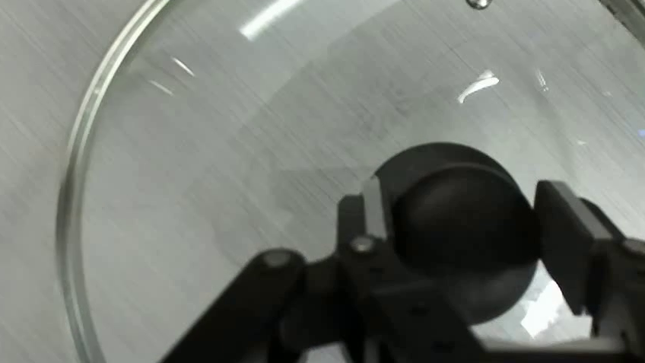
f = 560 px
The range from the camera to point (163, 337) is 30.5 cm.
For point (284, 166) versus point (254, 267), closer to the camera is point (254, 267).
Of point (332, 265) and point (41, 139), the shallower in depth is point (332, 265).
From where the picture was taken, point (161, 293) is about 30.6 cm away.
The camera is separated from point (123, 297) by 30.6 cm.
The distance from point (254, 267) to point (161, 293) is 20.4 cm.
